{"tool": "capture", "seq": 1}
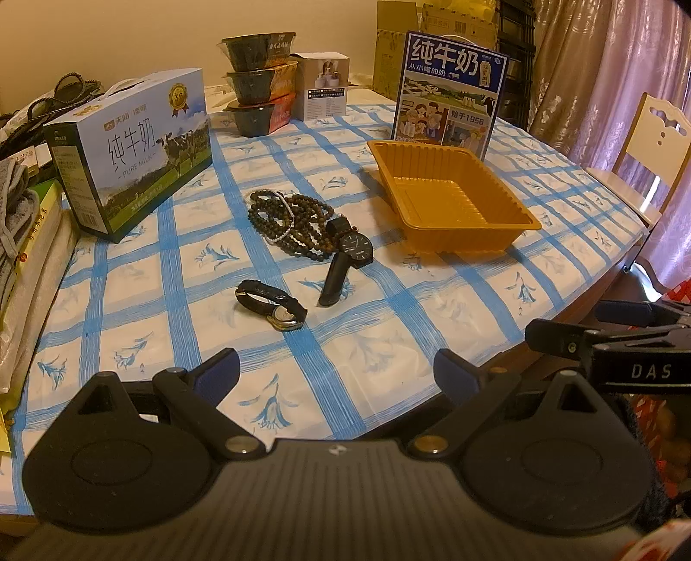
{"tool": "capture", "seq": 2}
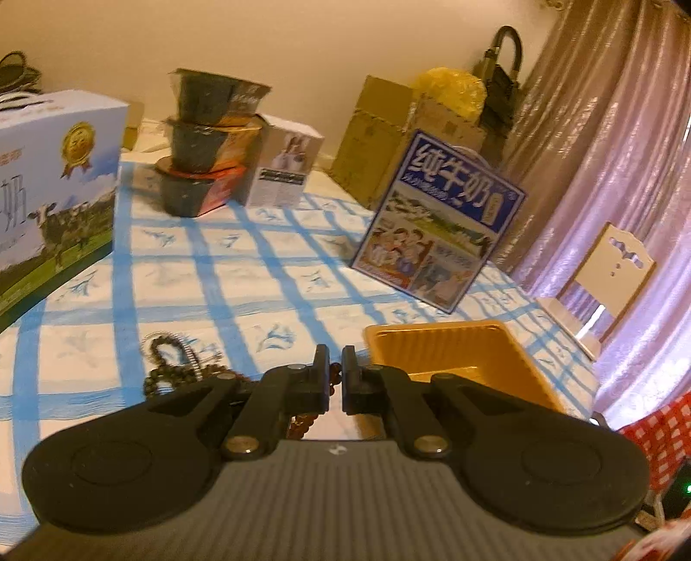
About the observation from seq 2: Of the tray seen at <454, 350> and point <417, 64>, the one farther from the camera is point <417, 64>.
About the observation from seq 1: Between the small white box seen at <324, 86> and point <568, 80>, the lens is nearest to the small white box seen at <324, 86>.
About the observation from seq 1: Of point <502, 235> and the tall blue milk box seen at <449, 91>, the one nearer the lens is point <502, 235>.
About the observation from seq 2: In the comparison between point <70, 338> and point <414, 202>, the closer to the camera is point <70, 338>.
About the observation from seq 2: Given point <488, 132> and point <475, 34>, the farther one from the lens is point <488, 132>.
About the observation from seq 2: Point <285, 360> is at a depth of 35 cm.
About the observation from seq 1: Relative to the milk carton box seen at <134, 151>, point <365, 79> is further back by 89 cm.
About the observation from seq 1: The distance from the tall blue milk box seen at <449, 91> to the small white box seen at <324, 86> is 34 cm.
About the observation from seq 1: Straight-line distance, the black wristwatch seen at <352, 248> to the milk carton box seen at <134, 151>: 36 cm.
